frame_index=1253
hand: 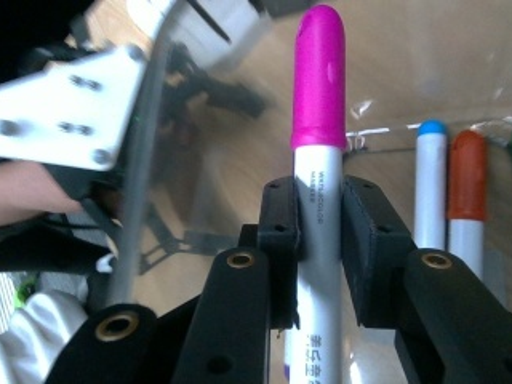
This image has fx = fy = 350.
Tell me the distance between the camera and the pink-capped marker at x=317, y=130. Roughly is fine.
96 millimeters.
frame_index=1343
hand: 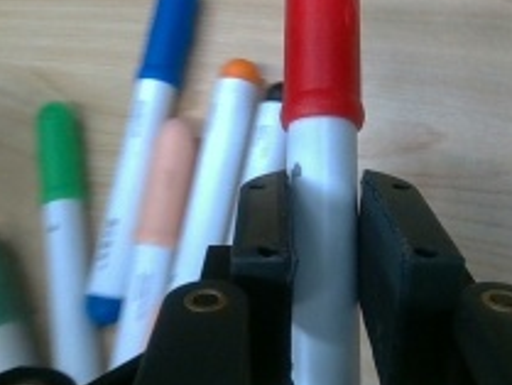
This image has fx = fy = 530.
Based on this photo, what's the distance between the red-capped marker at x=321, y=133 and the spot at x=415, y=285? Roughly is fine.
35 millimeters.
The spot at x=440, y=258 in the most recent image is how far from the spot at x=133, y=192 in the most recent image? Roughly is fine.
137 millimeters.
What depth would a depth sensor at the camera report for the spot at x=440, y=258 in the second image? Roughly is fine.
73 millimeters.
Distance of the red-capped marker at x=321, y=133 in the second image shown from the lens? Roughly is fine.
97 millimeters.
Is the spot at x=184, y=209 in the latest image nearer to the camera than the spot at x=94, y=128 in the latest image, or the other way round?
The spot at x=184, y=209 in the latest image.
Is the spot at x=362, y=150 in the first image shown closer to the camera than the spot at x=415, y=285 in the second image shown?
No.
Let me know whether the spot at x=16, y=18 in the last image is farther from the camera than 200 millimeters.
Yes.
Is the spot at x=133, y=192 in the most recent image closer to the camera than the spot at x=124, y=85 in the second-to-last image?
No.
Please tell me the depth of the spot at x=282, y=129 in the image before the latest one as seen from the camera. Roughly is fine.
249 millimeters.
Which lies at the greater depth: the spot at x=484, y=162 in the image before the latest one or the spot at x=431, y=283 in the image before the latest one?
The spot at x=484, y=162 in the image before the latest one.
